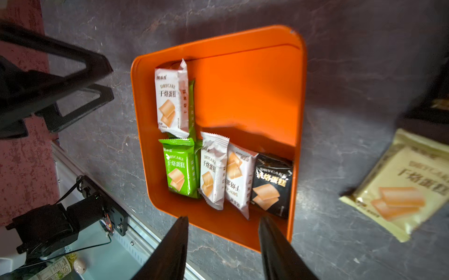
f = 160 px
Operator question: how far should I jog the arm left/right and up/down to center on the box at (247, 67)? Use a full sentence. -> Getting the TCP in line with the box at (247, 67) takes 0.027 m right and 0.074 m up.
Which way and how far, horizontally and vertically, to line the fingers up with the white packet at (170, 80)? Use a full sentence. -> The horizontal and vertical correction to target the white packet at (170, 80) is 0.065 m left and 0.060 m up.
Side offset from my fingertips to the bright green packet at (178, 148)? Use a full sentence. -> Seen from the wrist camera, the bright green packet at (178, 148) is offset from the fingertips by 0.061 m left.
How much reach is still needed along the approach axis to get level with the bright green packet at (178, 148)? Use a full sentence. -> The bright green packet at (178, 148) lies ahead of the gripper tips, along the gripper axis, by 0.124 m.
Which direction and how far sideways to align the fingertips with the black cookie packet at (273, 168)? Use a full sentence. -> Seen from the wrist camera, the black cookie packet at (273, 168) is offset from the fingertips by 0.055 m right.
How far must you still advance to be level with the black cookie packet at (273, 168)? Use a full sentence. -> In the gripper's forward direction, the gap from the tips to the black cookie packet at (273, 168) measures 0.076 m.
